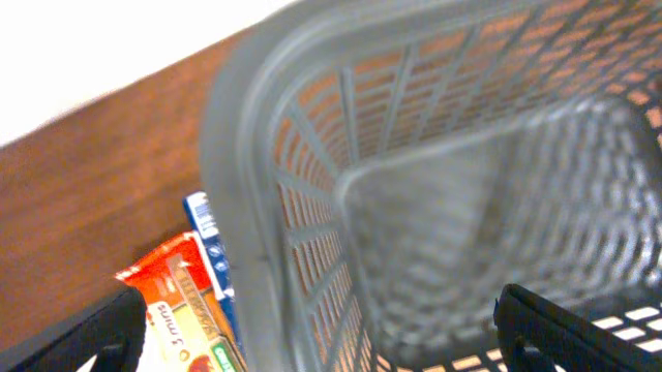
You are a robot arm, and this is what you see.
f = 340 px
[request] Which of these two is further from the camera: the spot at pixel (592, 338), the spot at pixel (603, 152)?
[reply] The spot at pixel (603, 152).
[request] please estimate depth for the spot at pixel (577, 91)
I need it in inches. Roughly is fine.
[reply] About 14in.
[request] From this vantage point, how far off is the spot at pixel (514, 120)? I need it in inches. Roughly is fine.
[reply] About 15in.
